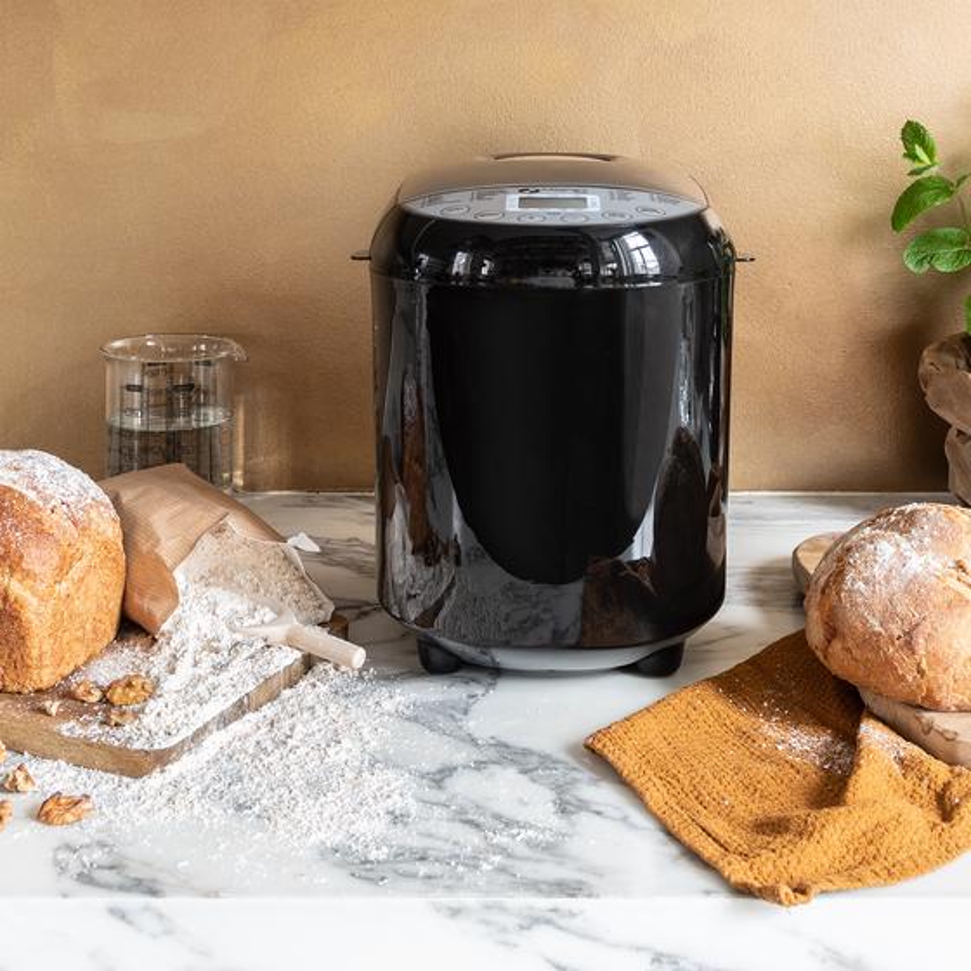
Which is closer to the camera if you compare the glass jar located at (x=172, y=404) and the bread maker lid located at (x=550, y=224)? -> The bread maker lid.
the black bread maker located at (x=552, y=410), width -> 21 centimetres.
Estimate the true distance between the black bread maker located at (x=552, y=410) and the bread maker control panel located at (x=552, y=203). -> 12 centimetres.
